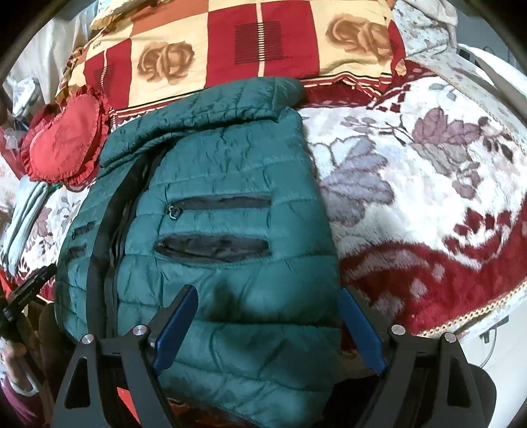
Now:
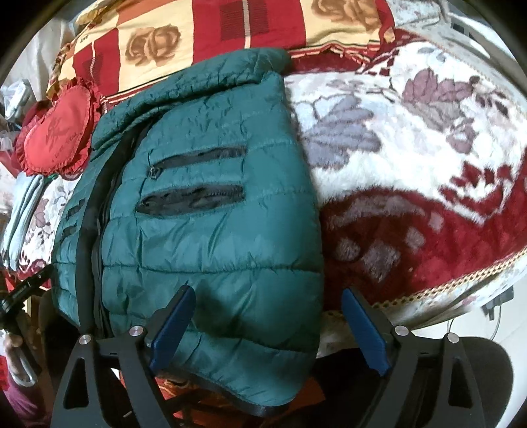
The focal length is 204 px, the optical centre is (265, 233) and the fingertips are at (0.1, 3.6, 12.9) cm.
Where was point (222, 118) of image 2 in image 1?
[242, 159]
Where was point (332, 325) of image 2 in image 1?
[345, 363]
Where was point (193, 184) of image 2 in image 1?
[218, 233]
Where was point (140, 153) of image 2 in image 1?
[155, 185]
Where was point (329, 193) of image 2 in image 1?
[346, 247]
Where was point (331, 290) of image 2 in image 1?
[346, 336]
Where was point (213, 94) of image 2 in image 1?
[229, 126]
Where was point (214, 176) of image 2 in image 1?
[239, 227]
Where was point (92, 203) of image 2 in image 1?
[103, 230]
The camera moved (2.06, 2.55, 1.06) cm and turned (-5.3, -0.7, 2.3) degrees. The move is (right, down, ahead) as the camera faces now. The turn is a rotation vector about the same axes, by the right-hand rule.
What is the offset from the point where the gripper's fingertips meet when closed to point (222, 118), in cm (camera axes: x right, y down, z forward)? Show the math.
Match in image 1: (242, 159)
Lens distortion: too large to triangulate
Depth by eye ~ 18.5 cm
Right of the camera ~ -4.5 cm
Down from the camera ~ -12.1 cm
From the fingertips = (right, down, depth) - fingertips = (-4.5, -12.1, 18.5) - (0.1, 3.6, 12.9) = (-4.6, -15.7, 5.6) cm
Would the fingertips close on that exact spot? no
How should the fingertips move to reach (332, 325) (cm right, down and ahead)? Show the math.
Match in image 1: (345, 363)
Lens distortion: too large to triangulate
Depth by eye ~ 14.0 cm
Right of the camera ~ 5.1 cm
Down from the camera ~ 7.1 cm
From the fingertips = (right, down, depth) - fingertips = (5.1, 7.1, 14.0) - (0.1, 3.6, 12.9) = (5.0, 3.5, 1.1) cm
Would the fingertips close on that exact spot? no
